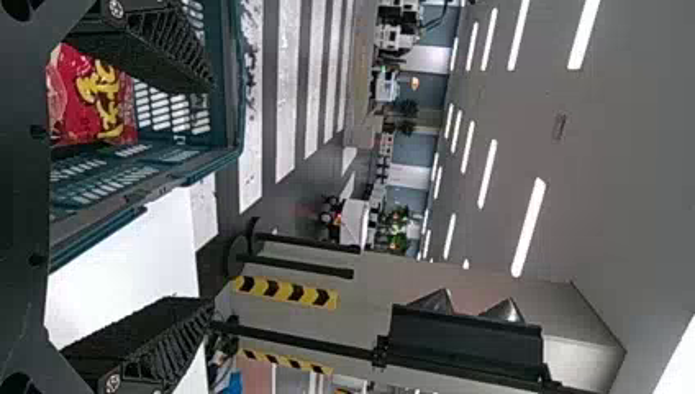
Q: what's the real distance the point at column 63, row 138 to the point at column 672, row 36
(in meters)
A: approximately 3.18 m
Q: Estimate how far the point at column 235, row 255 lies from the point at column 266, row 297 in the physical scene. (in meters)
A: approximately 0.41 m
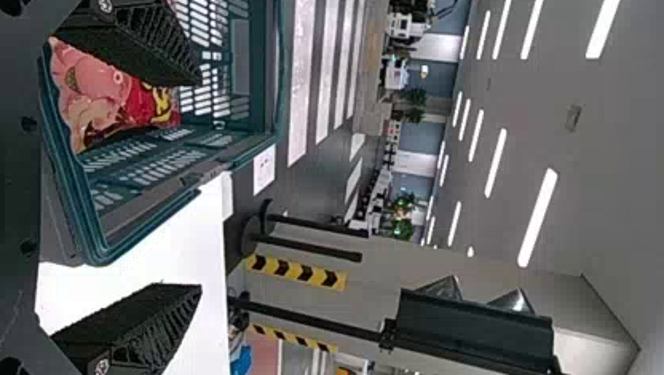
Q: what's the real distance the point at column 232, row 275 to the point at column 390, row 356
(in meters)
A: approximately 1.35 m
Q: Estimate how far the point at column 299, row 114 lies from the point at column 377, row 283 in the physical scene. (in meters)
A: approximately 1.78 m
